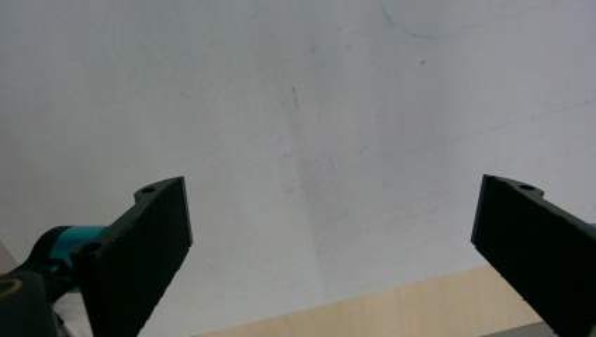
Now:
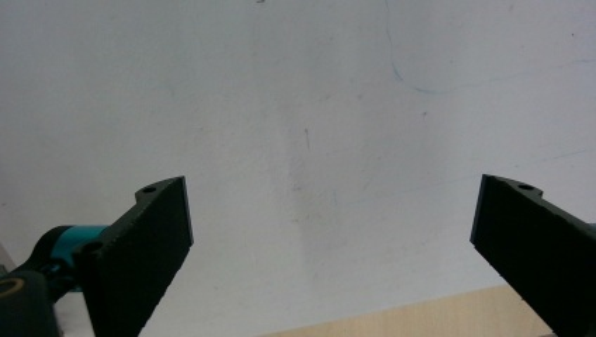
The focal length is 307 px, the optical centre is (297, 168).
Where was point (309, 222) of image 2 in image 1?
[306, 192]
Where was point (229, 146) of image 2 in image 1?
[213, 111]
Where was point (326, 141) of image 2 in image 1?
[316, 99]
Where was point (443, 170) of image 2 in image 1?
[449, 126]
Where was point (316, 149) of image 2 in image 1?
[306, 109]
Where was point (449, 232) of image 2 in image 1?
[460, 197]
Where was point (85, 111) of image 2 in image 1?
[60, 82]
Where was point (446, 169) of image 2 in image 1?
[452, 125]
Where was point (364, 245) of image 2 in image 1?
[368, 215]
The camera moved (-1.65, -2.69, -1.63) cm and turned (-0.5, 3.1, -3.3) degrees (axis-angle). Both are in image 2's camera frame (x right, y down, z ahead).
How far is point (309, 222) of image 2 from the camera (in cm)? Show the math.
In image 1: (306, 192)
Lens distortion: small
With the camera's turn undone = (306, 192) rotated by (0.5, -3.1, 3.3) degrees = (288, 189)
Shift in y = 189 - 222 = -33 px
Pixels from centre = 189 - 168 = 21 px
Depth = (focal length * move down - pixels from centre * move ahead) / shift = (307 * (-2.69) - 21 * (-1.63)) / (-33) = (-825.83 - (-34.23)) / (-33) = -791.6 / (-33) = 24.0 cm
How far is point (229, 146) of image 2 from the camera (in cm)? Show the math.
In image 1: (213, 111)
Lens distortion: small
With the camera's turn undone = (213, 111) rotated by (0.5, -3.1, 3.3) degrees = (198, 102)
Shift in y = 102 - 146 = -44 px
Pixels from centre = 102 - 168 = -66 px
Depth = (focal length * move down - pixels from centre * move ahead) / shift = (307 * (-2.69) - (-66) * (-1.63)) / (-44) = (-825.83 - 107.58) / (-44) = -933.41 / (-44) = 21.2 cm
